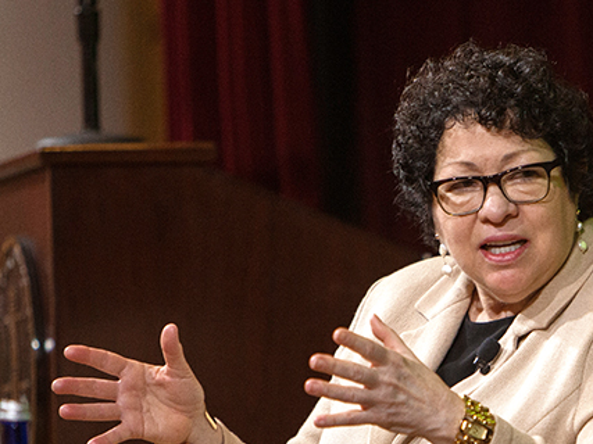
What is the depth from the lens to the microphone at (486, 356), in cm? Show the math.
Edges: (496, 338), (478, 372)
Actual size across the line of sight ~ 3.6 cm
Apparent size = sqrt((496 - 478)**2 + (372 - 338)**2) = 38 px
Focal length ~ 5490 px
Distance from the camera = focal length * actual size / apparent size = 5490 * 3.6 / 38 = 520.1 cm
